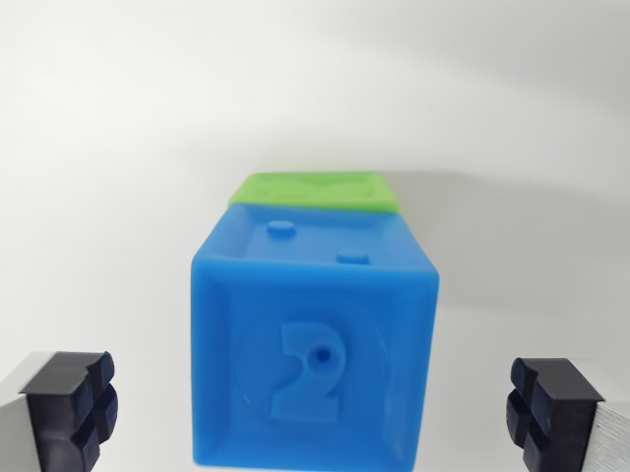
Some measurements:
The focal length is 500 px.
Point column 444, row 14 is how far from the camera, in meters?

0.184 meters

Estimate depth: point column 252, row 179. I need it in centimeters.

19.1 centimeters

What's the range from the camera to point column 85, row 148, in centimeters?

20.0 centimeters

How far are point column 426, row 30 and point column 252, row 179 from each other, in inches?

3.4 inches

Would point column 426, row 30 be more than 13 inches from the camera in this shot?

no

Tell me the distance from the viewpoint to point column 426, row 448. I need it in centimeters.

24.0 centimeters

